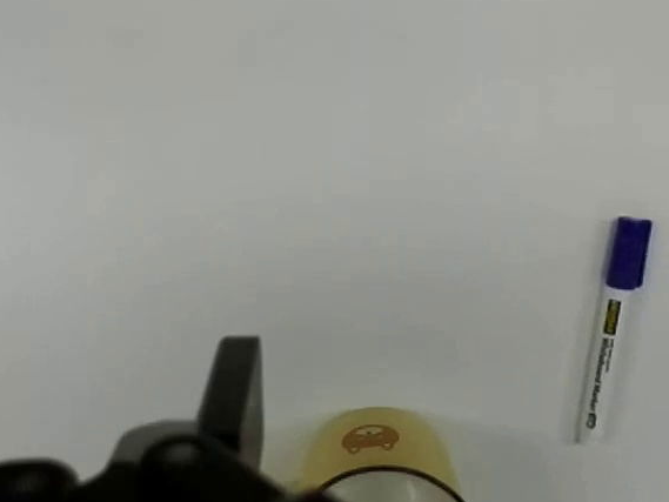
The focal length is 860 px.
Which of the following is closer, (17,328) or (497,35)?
(497,35)

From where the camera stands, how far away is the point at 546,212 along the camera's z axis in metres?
0.465

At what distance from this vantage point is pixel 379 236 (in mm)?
468

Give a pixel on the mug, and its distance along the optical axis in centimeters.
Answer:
(412, 435), 45.8 centimeters

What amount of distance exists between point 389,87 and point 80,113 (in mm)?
162

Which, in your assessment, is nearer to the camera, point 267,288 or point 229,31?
point 229,31

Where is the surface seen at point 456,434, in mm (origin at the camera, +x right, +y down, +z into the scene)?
(71, 106, 496)

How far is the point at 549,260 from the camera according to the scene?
0.471 m

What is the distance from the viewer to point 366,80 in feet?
1.473

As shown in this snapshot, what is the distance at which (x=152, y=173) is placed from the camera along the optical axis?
1.511 feet

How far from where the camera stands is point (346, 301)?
0.477 meters

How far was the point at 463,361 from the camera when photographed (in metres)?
0.485

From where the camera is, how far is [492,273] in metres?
0.473

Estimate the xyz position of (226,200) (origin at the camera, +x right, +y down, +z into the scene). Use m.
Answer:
(-0.058, -0.027, 0.464)

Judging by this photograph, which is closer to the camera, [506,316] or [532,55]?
[532,55]

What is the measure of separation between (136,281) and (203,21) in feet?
0.472

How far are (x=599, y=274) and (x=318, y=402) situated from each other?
17.2 centimetres

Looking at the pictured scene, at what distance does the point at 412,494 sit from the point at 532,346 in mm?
120

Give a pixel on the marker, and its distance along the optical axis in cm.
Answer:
[609, 336], 46.7 cm
